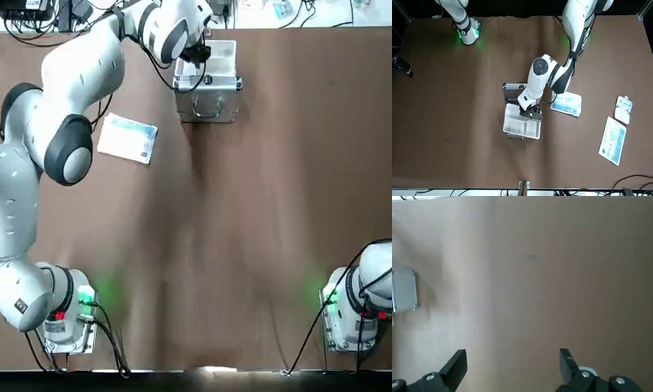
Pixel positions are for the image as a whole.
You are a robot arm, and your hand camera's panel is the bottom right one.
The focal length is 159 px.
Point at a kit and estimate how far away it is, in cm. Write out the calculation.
Pixel: (404, 295)
Edges: (404, 268), (404, 310)
Size in the image = 310 - 268 = 42 px
Physical size ~ 15.8 cm
Depth = focal length * physical size / size in the image = 159 * 15.8 / 42 = 59.8 cm
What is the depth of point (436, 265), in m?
0.636
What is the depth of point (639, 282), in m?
0.608
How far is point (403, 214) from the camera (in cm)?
62.9
